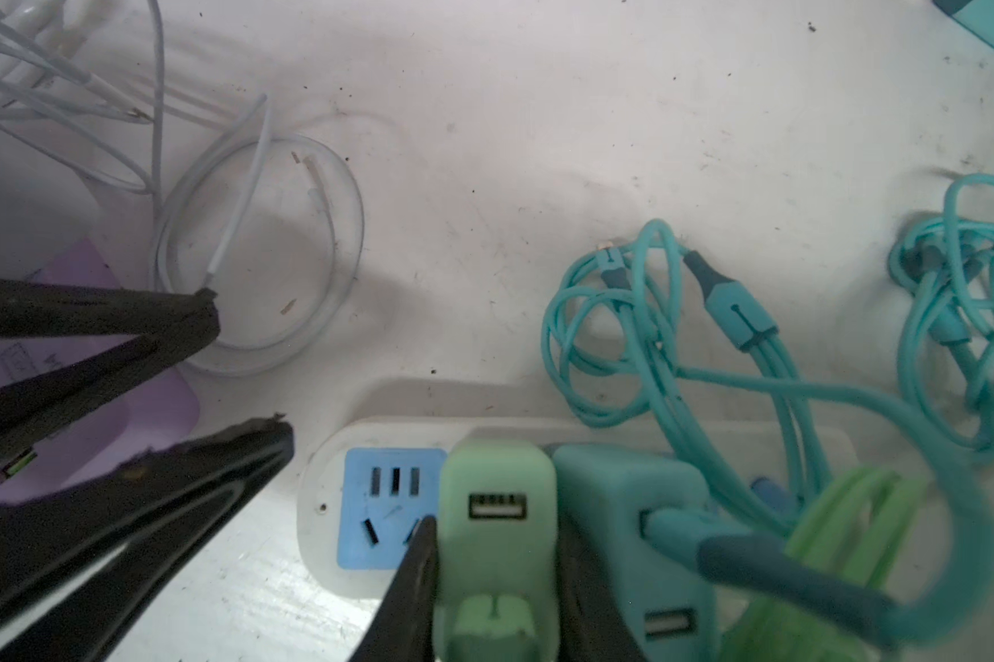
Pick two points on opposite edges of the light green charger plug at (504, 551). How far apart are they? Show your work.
True size ≈ 2.4 cm
Opposite edges: (438, 551), (555, 551)
Size in pixels = 555 - 438 = 117 px
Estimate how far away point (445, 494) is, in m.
0.083
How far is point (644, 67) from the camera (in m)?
0.193
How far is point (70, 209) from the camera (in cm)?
13.1
